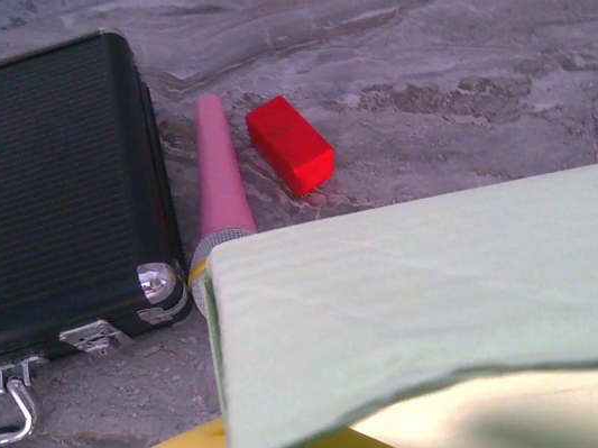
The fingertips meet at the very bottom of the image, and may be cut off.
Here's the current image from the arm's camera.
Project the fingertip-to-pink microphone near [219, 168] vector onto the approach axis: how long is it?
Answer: 0.211 m
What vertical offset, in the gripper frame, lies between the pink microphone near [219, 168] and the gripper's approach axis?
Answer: up 0.009 m
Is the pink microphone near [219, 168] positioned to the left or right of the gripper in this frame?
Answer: left
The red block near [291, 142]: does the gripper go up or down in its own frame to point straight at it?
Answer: up
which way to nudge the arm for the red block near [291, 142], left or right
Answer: right
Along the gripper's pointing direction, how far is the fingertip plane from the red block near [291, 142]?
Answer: 0.220 m
